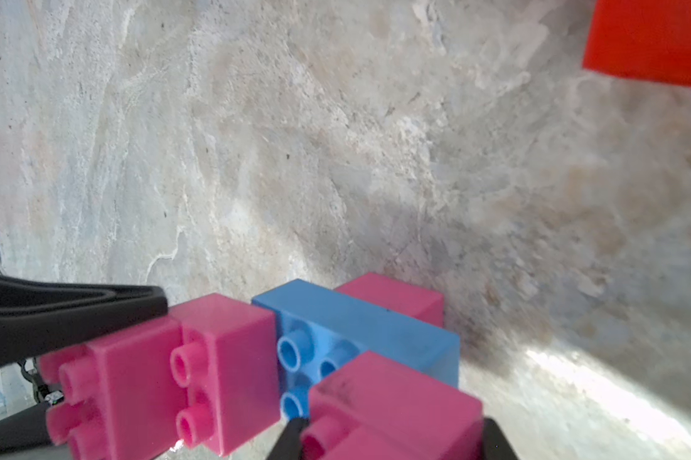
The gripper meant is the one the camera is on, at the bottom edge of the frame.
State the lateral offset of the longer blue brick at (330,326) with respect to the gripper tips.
2.0 cm left to line up with the longer blue brick at (330,326).
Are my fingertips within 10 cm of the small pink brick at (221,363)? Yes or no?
yes
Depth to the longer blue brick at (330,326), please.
Somewhere near 11.3 cm.
